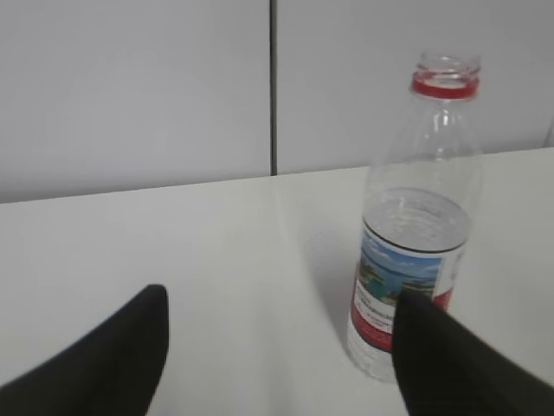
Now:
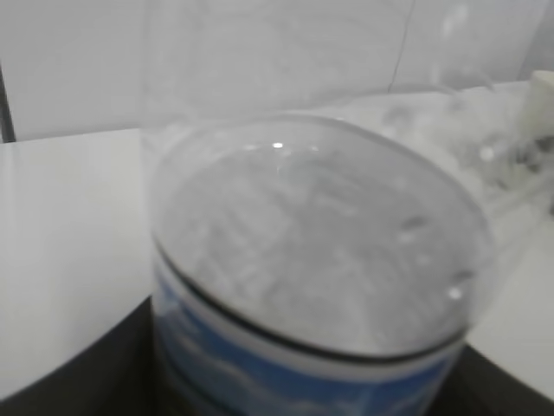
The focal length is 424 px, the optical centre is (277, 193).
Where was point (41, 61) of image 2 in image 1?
[293, 133]
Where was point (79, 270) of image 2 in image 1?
[312, 246]
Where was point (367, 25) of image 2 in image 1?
[518, 93]
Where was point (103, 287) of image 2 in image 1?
[324, 255]
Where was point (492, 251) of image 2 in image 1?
out of view
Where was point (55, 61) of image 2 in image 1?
[299, 132]
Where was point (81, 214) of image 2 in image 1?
[311, 219]
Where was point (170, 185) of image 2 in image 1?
[358, 206]
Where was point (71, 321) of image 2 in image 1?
[311, 267]
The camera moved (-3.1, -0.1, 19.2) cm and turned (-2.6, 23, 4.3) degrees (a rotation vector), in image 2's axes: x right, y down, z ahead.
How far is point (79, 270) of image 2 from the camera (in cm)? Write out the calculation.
In image 1: (312, 246)
Lens distortion: small
Corrected for the turn = (312, 246) rotated by (2.6, -23, -4.3) degrees = (141, 232)
Disparity in x = 141 - 79 = 62 px
Pixels from centre = 141 - 277 = -136 px
Depth = (focal length * move right - pixels from centre * move ahead) / disparity = (424 * (-3.1) - (-136) * 19.2) / 62 = (-1314.4 - (-2611.2)) / 62 = 1296.8 / 62 = 20.9 cm
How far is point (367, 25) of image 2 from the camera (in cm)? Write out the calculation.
In image 1: (518, 93)
Lens distortion: small
Corrected for the turn = (518, 93) rotated by (2.6, -23, -4.3) degrees = (320, 76)
Disparity in y = 76 - 25 = 51 px
Pixels from centre = 76 - 193 = -117 px
Depth = (focal length * move down - pixels from centre * move ahead) / disparity = (424 * (-0.1) - (-117) * 19.2) / 51 = (-42.4 - (-2246.4)) / 51 = 2204 / 51 = 43.2 cm
